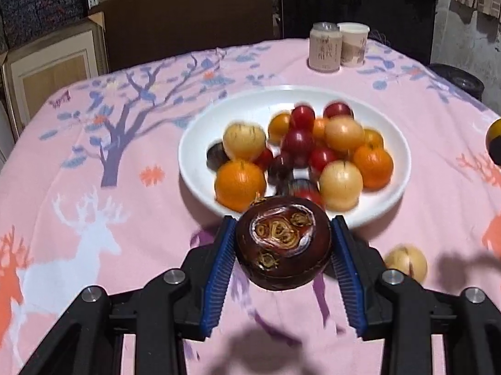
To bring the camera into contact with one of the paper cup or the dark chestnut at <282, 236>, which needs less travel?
The dark chestnut.
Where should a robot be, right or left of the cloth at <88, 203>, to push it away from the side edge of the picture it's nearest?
Left.
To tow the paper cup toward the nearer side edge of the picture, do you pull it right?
Yes.
